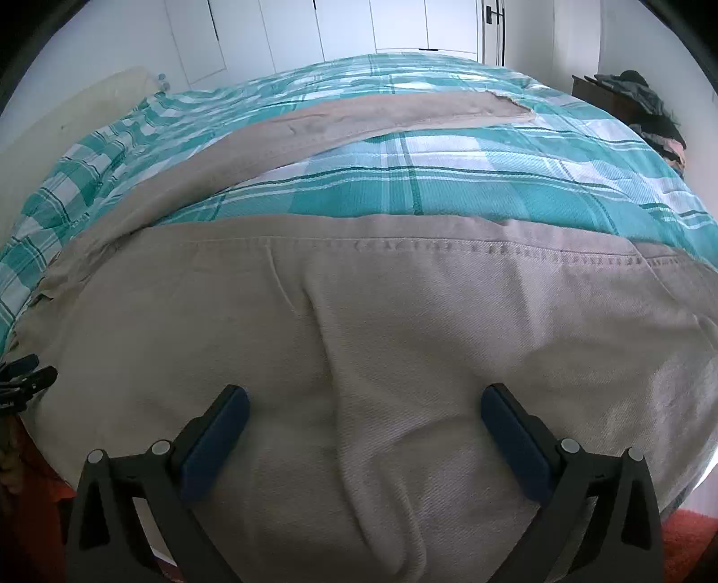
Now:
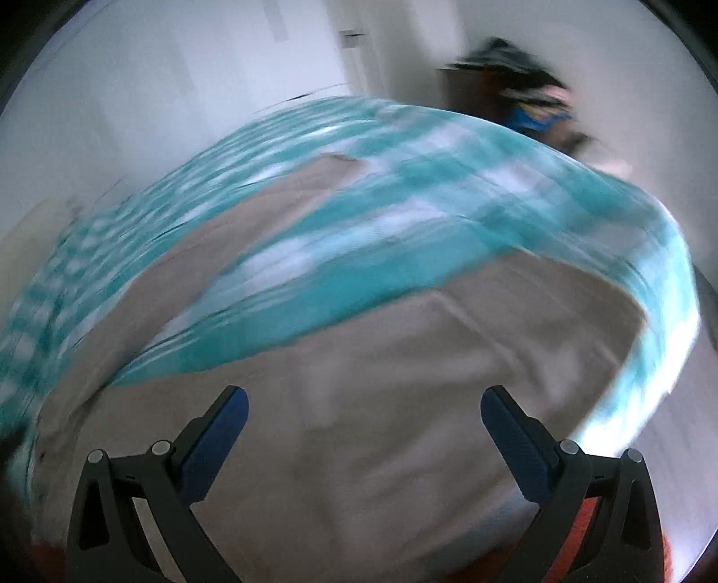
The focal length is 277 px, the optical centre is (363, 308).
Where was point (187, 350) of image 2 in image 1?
[307, 194]
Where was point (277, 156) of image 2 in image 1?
[423, 78]
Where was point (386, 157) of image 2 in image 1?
[551, 120]
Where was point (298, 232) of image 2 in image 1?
[470, 136]
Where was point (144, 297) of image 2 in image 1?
[240, 146]
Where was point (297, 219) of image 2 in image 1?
[465, 126]
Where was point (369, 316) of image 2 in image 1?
[582, 235]
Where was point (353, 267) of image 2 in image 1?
[549, 187]
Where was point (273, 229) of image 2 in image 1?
[436, 124]
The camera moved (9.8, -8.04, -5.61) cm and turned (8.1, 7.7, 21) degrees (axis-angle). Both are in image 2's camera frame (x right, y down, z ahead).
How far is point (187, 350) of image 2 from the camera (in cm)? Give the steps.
In image 1: (307, 194)
Lens distortion: too large to triangulate
Estimated depth ≈ 25.6 cm
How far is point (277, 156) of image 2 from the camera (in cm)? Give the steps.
In image 1: (423, 78)
Lens distortion: too large to triangulate
Estimated depth ≈ 57.9 cm
